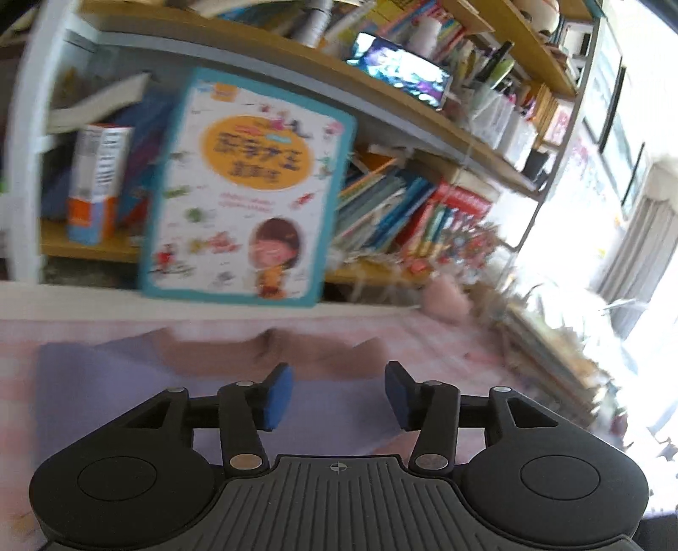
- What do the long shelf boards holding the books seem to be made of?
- They seem to be made of wood.
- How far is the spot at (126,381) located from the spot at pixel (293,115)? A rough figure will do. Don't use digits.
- thirty-six centimetres
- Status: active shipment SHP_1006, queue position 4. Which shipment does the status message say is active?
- The active shipment is SHP_1006.
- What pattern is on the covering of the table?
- Pink and white checks
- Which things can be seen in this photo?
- There are shelves of books, a large picture board with a teal border, folded cloth, a checked table covering, a curtain and a black gripper.
